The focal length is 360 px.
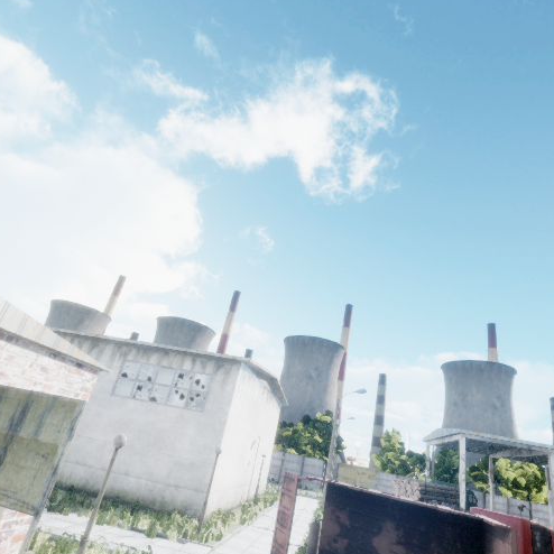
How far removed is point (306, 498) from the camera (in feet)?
115

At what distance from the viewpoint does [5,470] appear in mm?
6102

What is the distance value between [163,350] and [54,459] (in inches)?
616

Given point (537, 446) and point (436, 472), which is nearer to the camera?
point (537, 446)

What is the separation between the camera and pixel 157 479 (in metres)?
18.0

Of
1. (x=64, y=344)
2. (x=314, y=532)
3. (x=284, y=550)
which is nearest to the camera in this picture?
(x=64, y=344)

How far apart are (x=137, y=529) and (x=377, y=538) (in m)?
9.11

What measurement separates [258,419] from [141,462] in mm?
9264

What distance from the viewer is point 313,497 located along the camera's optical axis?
118 ft

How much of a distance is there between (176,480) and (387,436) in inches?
2327

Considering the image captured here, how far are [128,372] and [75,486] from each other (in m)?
18.9

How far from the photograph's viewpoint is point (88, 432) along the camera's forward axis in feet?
64.6

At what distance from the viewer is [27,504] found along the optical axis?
5736 mm

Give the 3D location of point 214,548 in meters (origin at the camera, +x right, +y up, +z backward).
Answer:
(-2.34, -10.45, -13.34)

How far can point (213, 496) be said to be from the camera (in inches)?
709

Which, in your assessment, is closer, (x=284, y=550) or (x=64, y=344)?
(x=64, y=344)

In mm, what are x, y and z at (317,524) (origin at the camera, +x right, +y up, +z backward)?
(1675, -10011, -13883)

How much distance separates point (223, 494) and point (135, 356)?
30.6ft

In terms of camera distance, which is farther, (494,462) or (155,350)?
(494,462)

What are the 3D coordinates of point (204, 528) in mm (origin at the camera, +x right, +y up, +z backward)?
(-2868, -10181, -14093)

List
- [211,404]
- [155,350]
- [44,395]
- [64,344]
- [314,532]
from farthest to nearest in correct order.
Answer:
[155,350]
[211,404]
[314,532]
[64,344]
[44,395]

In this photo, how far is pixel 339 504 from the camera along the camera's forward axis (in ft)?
42.4

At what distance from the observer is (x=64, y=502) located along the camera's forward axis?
1499cm
